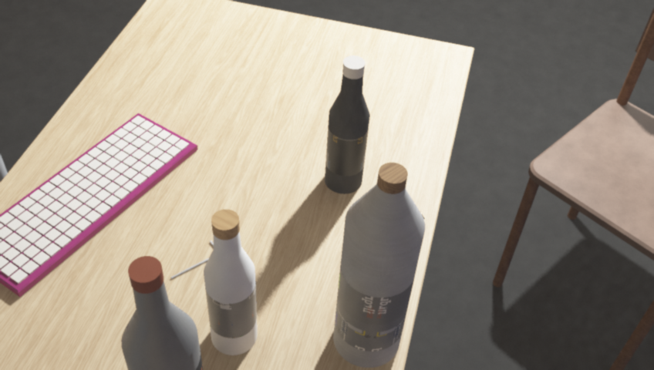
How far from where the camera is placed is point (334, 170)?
3.685 feet

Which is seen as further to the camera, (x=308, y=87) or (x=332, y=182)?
(x=308, y=87)

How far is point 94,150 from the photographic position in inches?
46.00

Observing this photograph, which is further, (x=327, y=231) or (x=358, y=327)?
(x=327, y=231)

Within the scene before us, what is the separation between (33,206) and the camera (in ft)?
3.552

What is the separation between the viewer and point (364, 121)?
105.8cm

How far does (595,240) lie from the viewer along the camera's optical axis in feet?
7.322

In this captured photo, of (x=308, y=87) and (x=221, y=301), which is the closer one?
(x=221, y=301)

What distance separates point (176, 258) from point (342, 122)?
0.304 meters

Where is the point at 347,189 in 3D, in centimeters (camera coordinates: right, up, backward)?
(3.2, -0.7, -114.6)

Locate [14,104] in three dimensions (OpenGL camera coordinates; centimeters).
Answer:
(-106.6, 27.5, -252.9)

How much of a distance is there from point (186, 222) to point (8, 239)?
246 millimetres

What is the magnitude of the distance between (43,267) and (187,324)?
37.0 cm

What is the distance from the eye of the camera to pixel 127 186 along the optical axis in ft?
3.670

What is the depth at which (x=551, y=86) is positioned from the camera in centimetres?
273.8

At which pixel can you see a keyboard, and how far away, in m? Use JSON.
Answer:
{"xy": [85, 199], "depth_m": 1.098}

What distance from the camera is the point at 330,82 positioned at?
52.79 inches

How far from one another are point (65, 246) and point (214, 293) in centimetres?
30.0
